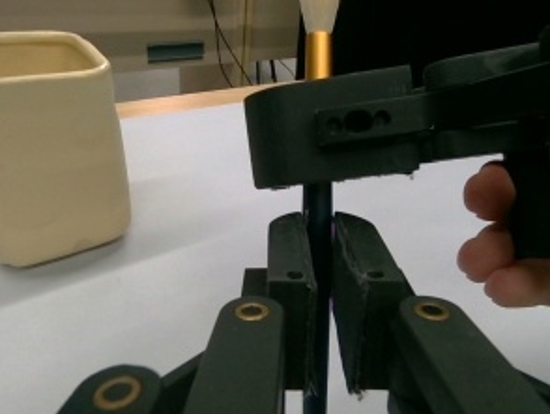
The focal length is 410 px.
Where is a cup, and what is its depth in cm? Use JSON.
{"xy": [14, 88], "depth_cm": 17.5}
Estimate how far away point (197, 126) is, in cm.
41.2
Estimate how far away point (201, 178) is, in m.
0.333
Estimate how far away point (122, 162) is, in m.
0.232
